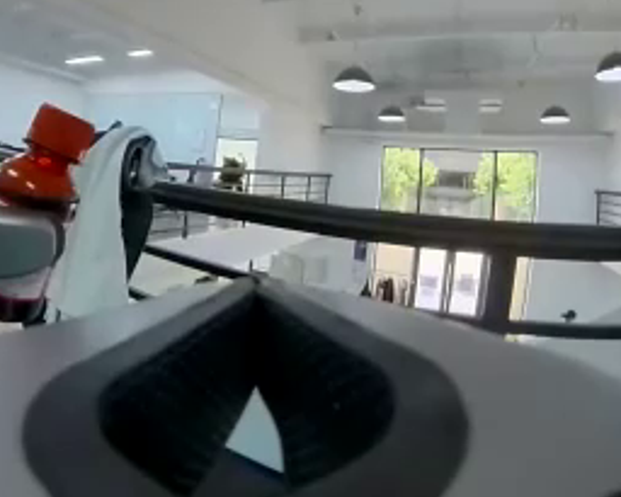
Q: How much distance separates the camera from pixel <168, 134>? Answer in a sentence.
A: The scene depth at pixel <168, 134> is 531 centimeters.
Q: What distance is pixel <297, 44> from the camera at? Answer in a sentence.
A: The range from the camera to pixel <297, 44> is 525 centimeters.
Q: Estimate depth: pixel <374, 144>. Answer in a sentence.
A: The range from the camera to pixel <374, 144> is 612 centimeters.
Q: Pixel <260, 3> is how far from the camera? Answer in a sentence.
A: From the viewpoint of this photo, pixel <260, 3> is 423 centimeters away.
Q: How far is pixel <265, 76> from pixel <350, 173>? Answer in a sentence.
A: Pixel <350, 173> lies at a distance from pixel <265, 76> of about 233 centimeters.
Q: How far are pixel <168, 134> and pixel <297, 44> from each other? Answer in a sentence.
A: Taking depth into account, pixel <168, 134> and pixel <297, 44> are 256 centimeters apart.
